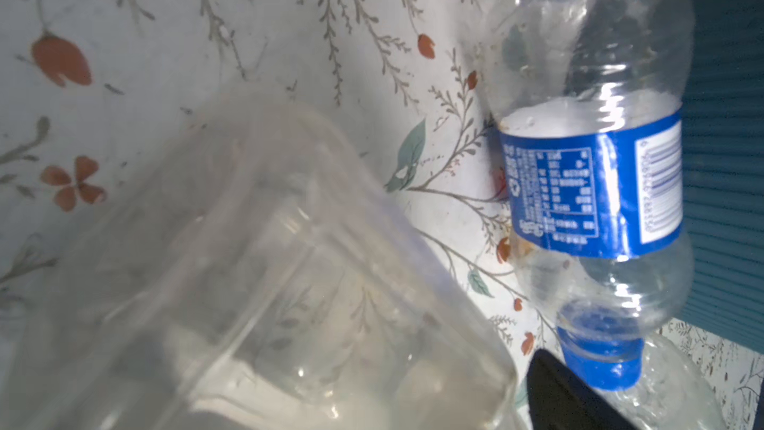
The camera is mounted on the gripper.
distance from fingertips to the bottle at [583, 52] - 109 millimeters
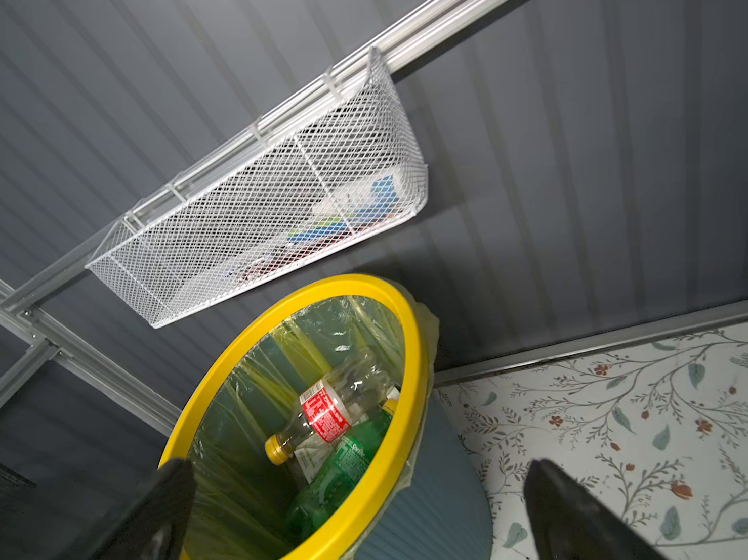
distance from fingertips to the red label at [322, 405] - 289 millimeters
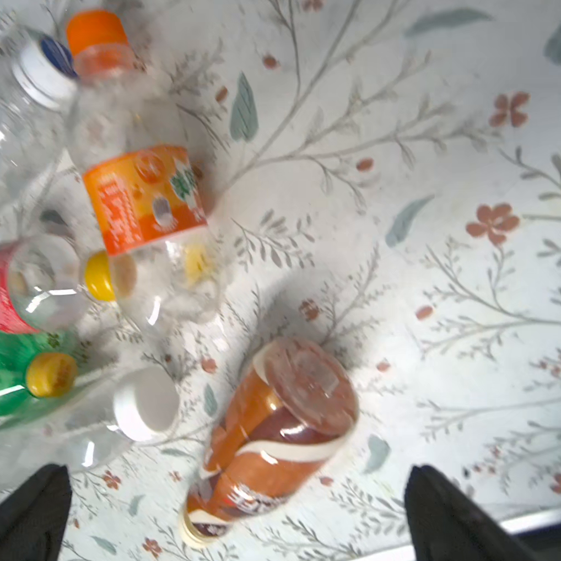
distance from fingertips to the brown bottle at [289, 418] - 76 millimeters
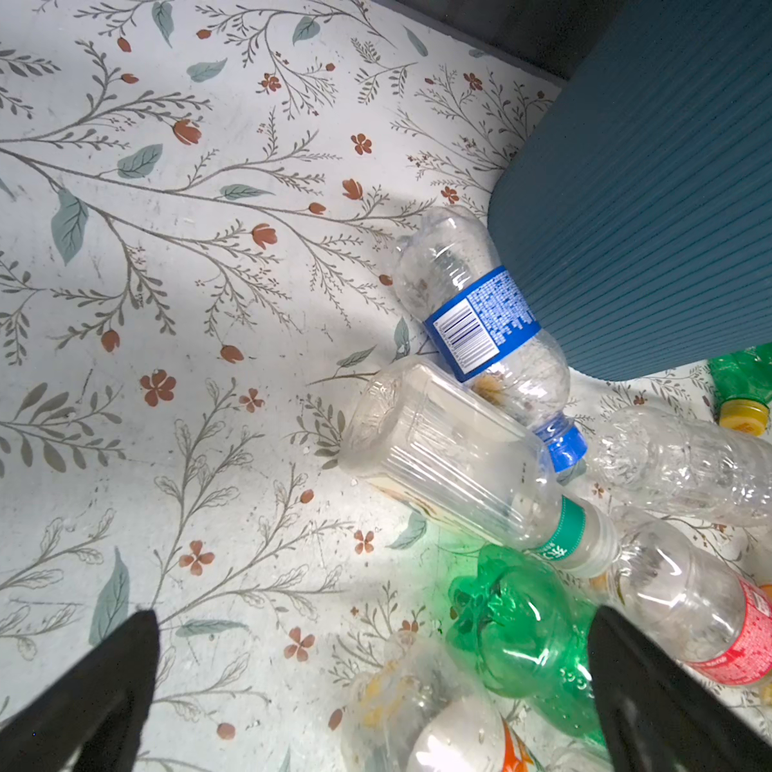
distance from fingertips to the green bottle at [519, 631] - 131 millimeters
